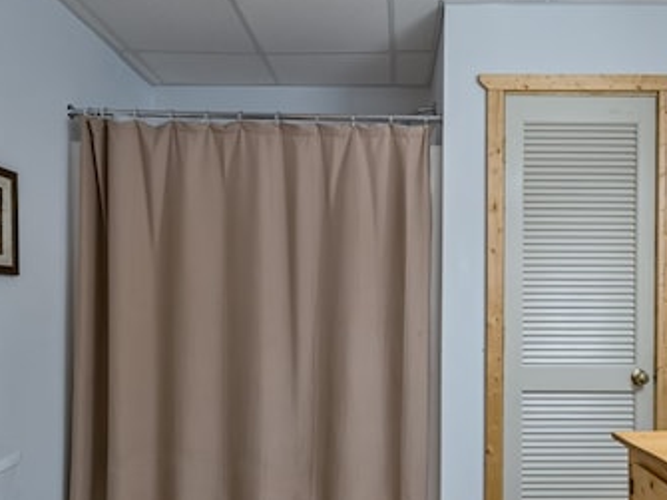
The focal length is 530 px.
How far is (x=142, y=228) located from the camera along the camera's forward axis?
226cm

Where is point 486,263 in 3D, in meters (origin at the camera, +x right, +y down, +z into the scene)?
(0.62, 0.06, 2.06)

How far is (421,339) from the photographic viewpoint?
2.07 m

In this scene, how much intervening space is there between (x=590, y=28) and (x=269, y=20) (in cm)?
132

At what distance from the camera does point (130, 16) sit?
247 cm

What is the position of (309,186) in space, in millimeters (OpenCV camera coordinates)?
(-79, -241, 2222)

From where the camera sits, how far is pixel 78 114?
236cm

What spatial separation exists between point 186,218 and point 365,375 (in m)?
0.95

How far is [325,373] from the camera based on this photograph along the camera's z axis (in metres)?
2.15

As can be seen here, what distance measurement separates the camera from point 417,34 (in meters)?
2.47

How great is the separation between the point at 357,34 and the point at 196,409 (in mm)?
1749

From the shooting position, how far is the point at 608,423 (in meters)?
1.93

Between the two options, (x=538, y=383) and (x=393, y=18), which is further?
(x=393, y=18)

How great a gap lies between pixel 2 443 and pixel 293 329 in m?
1.04

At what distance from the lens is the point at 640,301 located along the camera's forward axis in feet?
6.45

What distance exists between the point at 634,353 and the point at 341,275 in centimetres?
122

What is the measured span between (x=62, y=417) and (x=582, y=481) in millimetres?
2094

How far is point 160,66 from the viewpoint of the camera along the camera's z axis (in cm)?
297

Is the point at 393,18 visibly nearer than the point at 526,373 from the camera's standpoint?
No

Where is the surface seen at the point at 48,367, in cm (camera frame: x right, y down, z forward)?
(-107, 47, 215)
